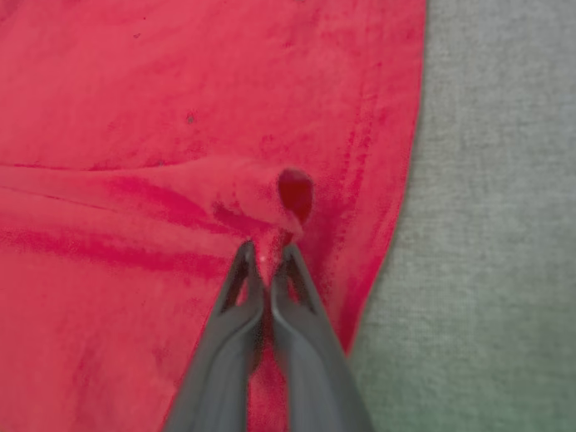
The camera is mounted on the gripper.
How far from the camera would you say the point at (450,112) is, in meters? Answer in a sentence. The z-distance from the camera to the point at (450,112) is 0.118 m.
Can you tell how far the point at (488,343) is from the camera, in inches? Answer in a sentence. In this image, the depth of the point at (488,343) is roughly 3.7 in.
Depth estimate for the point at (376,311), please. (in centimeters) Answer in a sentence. The point at (376,311) appears at a camera distance of 10.3 cm.
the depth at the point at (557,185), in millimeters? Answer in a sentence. From the lens, the point at (557,185) is about 103 mm away.
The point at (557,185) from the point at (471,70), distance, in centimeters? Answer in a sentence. The straight-line distance between the point at (557,185) and the point at (471,70) is 4.2 cm.
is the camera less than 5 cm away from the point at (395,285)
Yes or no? no
